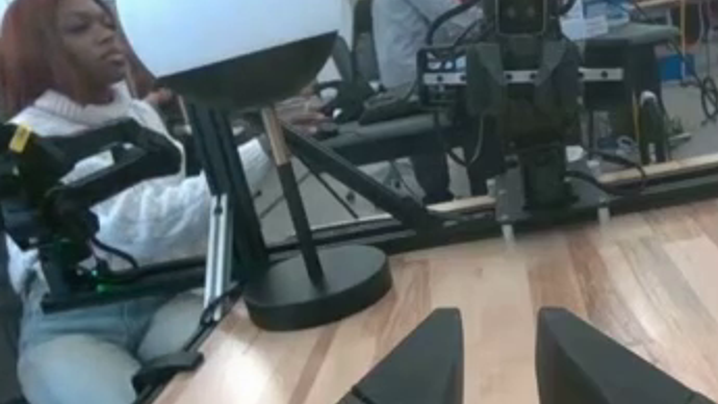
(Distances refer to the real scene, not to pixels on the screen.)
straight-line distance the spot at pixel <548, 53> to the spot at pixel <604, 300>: 21.8 cm
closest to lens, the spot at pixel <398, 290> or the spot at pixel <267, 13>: the spot at pixel <267, 13>
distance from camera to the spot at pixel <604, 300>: 54.2 cm
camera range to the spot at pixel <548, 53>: 57.5 cm
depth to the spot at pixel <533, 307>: 56.8 cm
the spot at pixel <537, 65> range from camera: 58.8 cm
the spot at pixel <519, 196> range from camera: 78.2 cm
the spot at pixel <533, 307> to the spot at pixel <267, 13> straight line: 33.6 cm
